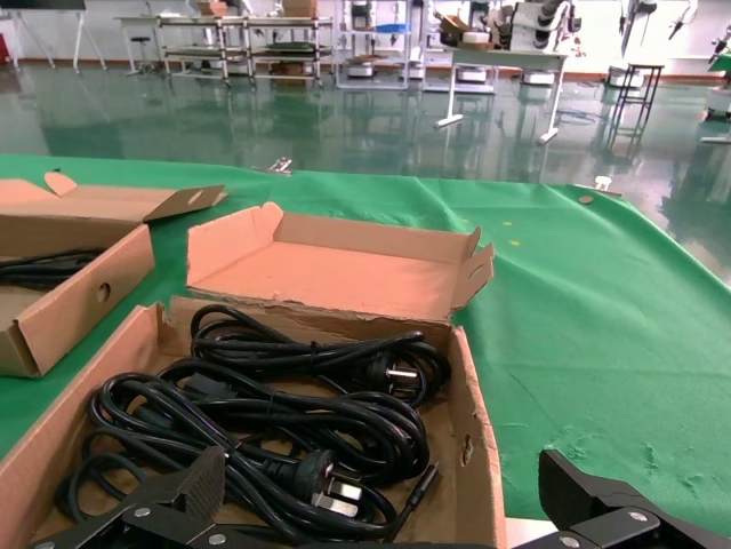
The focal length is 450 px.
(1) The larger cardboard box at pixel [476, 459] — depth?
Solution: 24 centimeters
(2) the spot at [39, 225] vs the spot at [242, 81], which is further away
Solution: the spot at [242, 81]
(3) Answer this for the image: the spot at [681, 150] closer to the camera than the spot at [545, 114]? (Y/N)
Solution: Y
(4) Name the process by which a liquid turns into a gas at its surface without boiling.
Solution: Evaporation
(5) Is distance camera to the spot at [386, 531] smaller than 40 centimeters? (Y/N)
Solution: Y
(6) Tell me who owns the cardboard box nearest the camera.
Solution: The photo can't show who owns the box.
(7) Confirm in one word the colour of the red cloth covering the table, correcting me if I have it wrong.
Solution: Green
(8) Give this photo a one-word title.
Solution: Cables
